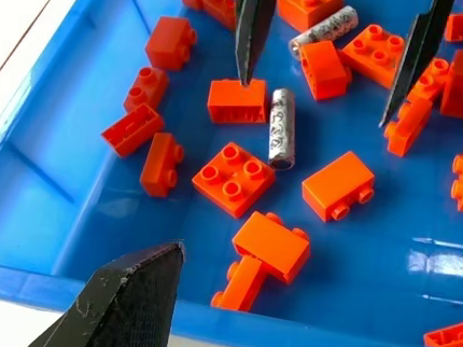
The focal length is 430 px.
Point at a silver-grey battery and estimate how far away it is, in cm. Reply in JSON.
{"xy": [338, 24], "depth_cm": 25.0}
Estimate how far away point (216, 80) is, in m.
0.23
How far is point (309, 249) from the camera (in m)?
0.20
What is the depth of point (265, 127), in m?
0.23
